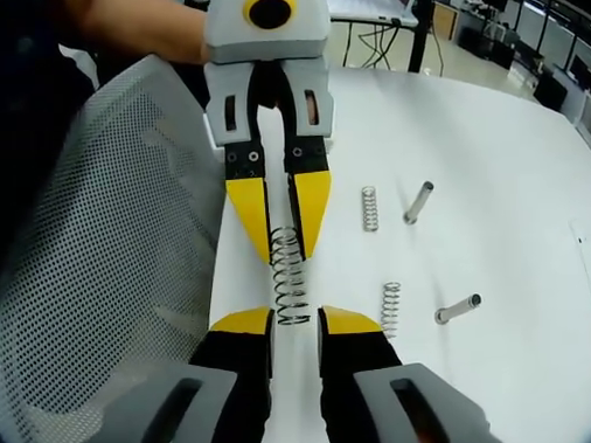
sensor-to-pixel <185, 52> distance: 8.0 inches
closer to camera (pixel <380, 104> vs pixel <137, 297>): pixel <137, 297>
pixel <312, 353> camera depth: 7.4 inches
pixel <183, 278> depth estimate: 9.5 inches
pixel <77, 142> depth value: 5.2 inches
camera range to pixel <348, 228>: 10.0 inches
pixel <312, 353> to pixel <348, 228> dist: 5.1 inches
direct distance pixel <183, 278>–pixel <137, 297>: 2.5 inches
